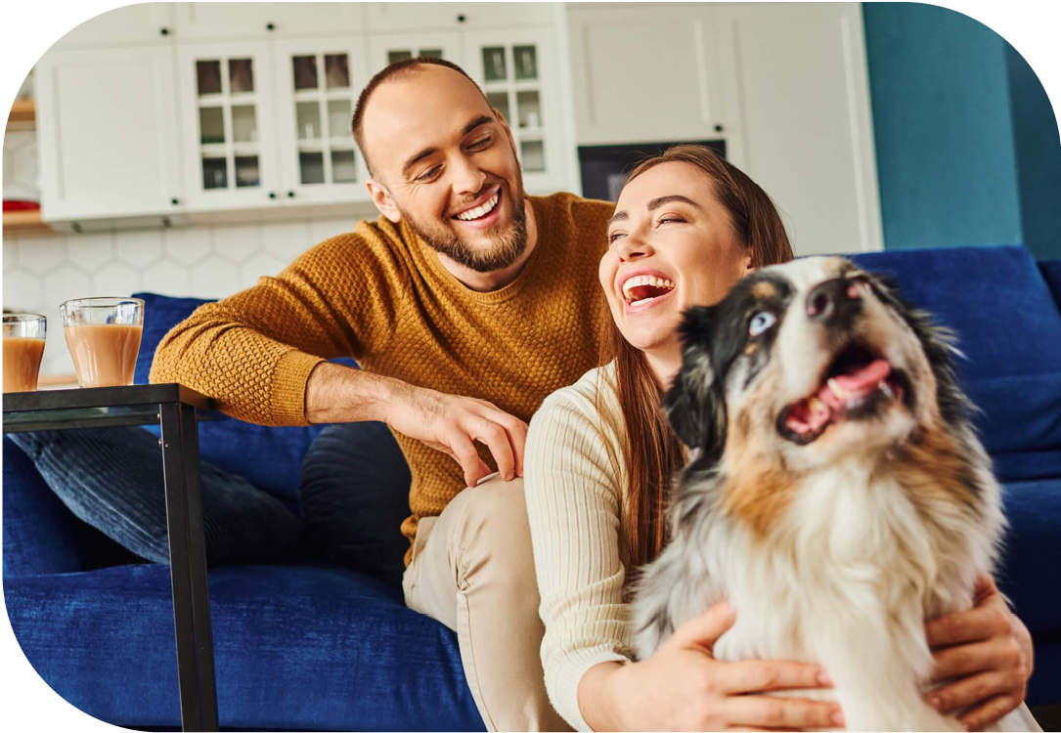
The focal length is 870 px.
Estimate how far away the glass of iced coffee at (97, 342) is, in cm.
131.8
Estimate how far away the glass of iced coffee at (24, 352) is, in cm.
130.1
